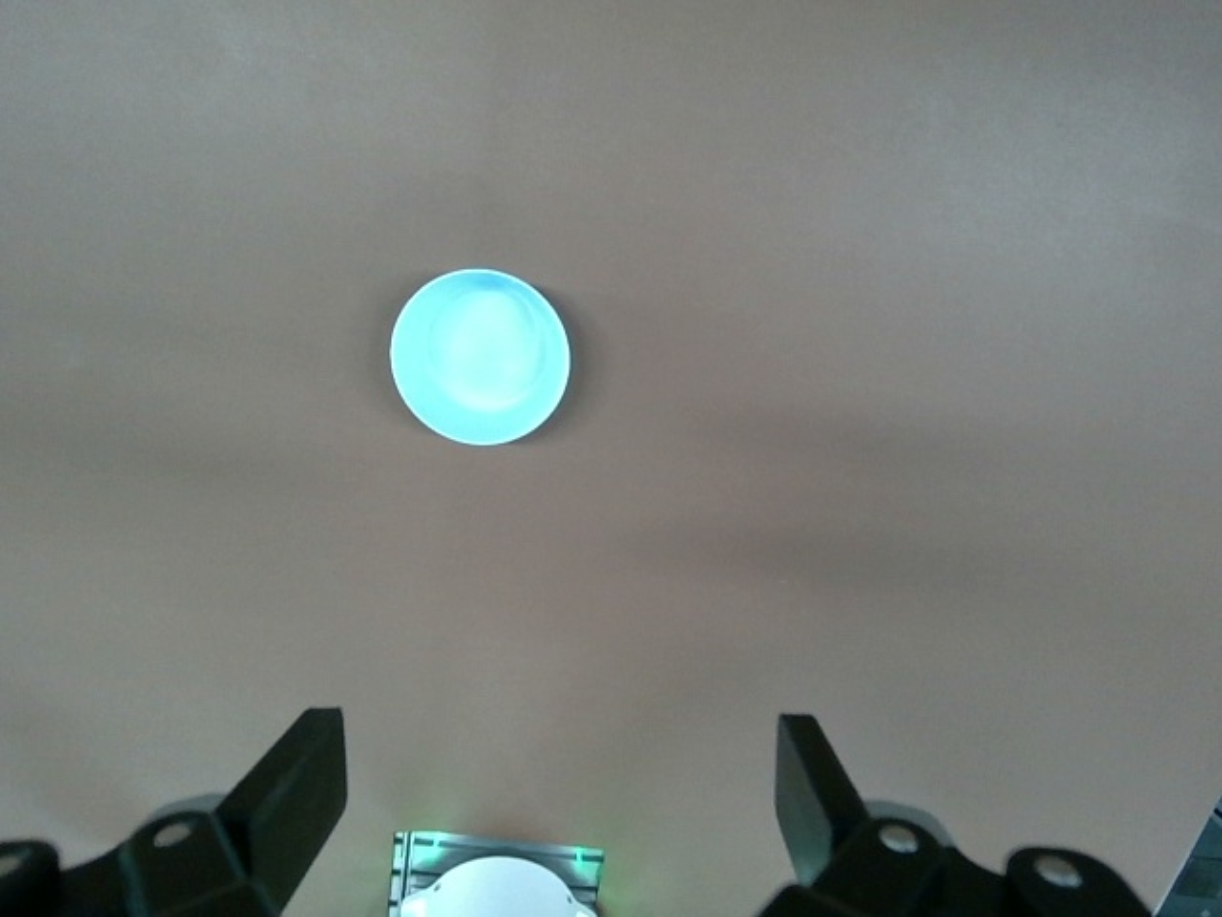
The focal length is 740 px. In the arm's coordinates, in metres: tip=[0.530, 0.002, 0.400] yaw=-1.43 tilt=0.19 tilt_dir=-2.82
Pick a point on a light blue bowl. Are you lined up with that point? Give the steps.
Light blue bowl: pixel (478, 339)
Going straight down, the gripper lands at: (576, 382)
Offset right in the picture ~ -0.071 m
Offset up in the picture ~ 0.033 m
Picture right, in the arm's axes = (cos(yaw), sin(yaw)) = (cos(-1.43), sin(-1.43)) = (0.140, -0.990)
Picture up, in the arm's axes = (-sin(yaw), cos(yaw)) = (0.990, 0.140)
Move = offset right * picture right + offset up * picture up = -0.071 * (0.140, -0.990) + 0.033 * (0.990, 0.140) = (0.023, 0.075) m
New position = tip + move = (0.530, 0.002) + (0.023, 0.075) = (0.553, 0.077) m
Distance to move = sqrt(0.023**2 + 0.075**2) = 0.078 m
Lined up (within 0.02 m)? 0.078 >= 0.02, so no
